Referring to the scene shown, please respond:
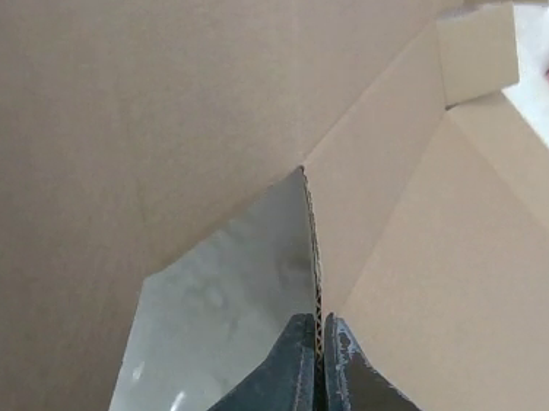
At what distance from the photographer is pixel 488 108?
1.258ft

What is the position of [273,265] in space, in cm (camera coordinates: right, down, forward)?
(0.0, 3.5, 32.7)

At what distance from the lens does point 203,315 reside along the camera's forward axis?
305 millimetres

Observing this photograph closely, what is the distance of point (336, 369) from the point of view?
3.98 inches

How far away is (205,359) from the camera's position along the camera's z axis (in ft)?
0.976

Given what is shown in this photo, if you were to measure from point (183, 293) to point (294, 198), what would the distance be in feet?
0.288

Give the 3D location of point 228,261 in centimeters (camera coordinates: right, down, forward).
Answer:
(-2.5, 3.1, 31.9)

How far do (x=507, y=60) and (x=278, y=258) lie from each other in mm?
194

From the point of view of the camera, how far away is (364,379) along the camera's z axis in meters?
0.096

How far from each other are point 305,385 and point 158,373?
211 millimetres

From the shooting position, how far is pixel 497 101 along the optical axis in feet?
1.293

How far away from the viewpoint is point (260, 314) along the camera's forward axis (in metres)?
0.314

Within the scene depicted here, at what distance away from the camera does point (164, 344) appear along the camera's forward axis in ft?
0.964

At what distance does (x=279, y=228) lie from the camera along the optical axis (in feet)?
1.100

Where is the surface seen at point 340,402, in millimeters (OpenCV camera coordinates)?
(10, 30, 86)
